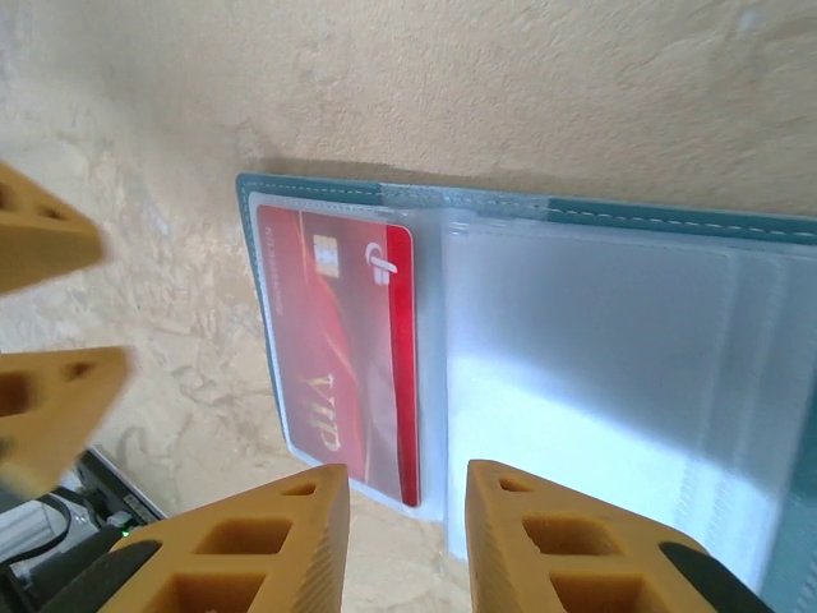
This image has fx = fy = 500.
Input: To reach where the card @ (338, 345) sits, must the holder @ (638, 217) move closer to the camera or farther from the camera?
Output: farther
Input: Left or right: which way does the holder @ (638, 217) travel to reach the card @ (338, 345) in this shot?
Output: left
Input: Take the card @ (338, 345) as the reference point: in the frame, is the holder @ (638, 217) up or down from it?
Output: up
